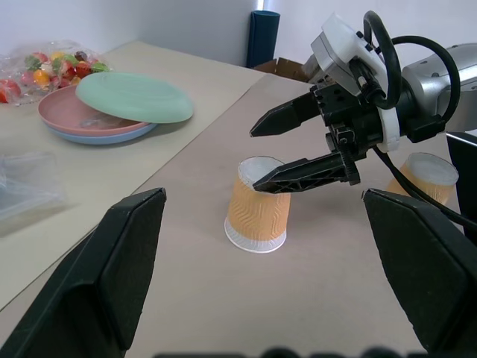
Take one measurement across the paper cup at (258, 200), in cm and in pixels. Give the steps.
Real span ~ 10.3 cm
Opposite edges: (252, 251), (264, 156)
Apparent span = sqrt((264 - 252)**2 + (251 - 156)**2) = 96 px
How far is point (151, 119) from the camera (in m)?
0.461
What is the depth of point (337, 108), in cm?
23.5
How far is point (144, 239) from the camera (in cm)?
8.1
